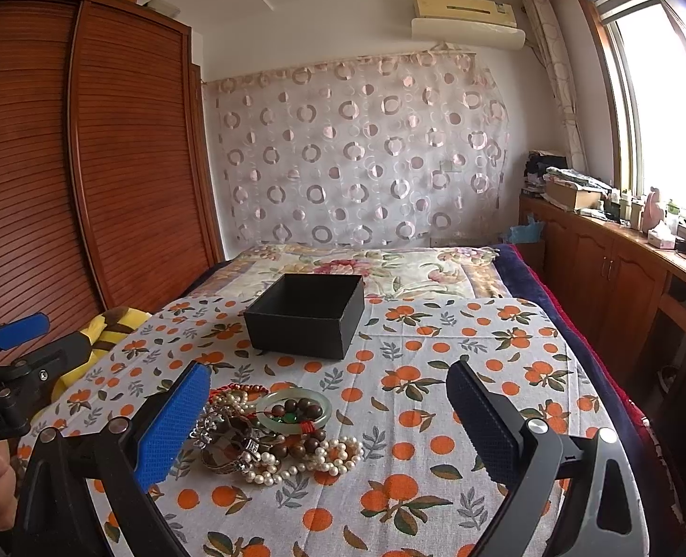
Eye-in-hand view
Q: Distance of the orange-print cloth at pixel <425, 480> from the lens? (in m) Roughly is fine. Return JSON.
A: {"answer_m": 0.2}
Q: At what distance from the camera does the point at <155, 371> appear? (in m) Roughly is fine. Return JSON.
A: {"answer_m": 0.3}
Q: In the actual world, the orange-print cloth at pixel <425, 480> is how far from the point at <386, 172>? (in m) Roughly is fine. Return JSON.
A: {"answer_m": 2.1}
